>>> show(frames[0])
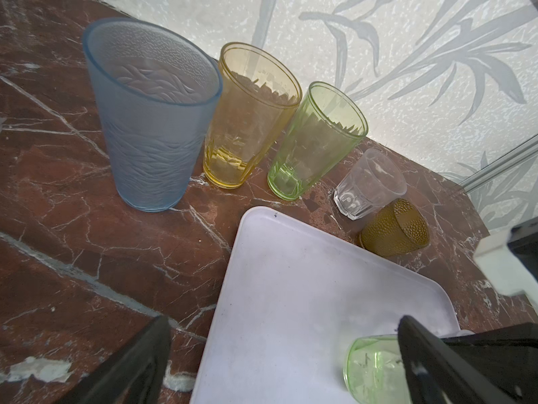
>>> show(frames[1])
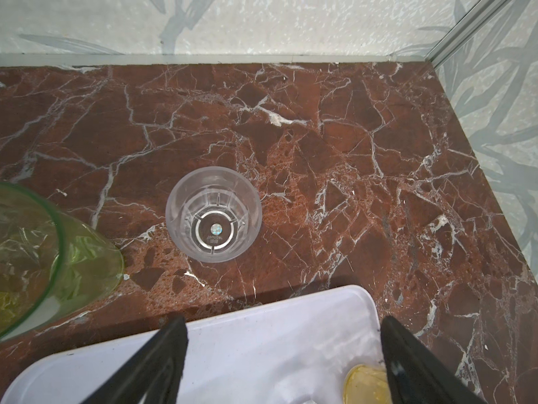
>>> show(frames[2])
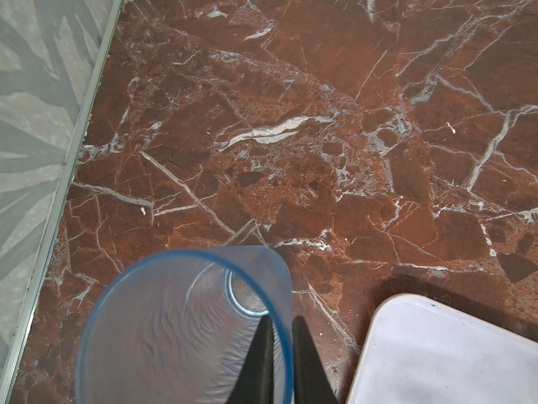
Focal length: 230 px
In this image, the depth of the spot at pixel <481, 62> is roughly 20.6 cm.
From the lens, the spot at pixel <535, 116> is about 19.1 cm away.
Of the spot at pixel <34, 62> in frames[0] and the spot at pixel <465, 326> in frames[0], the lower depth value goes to the spot at pixel <34, 62> in frames[0].
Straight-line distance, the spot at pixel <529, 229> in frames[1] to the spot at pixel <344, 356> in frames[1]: 50.7 cm.
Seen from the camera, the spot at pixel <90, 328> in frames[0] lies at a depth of 18.5 cm.
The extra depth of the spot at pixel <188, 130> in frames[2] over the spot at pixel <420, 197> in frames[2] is 5.5 cm.
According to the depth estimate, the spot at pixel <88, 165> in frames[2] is 27.7 cm from the camera.
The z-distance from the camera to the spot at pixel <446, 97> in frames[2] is 20.9 cm.
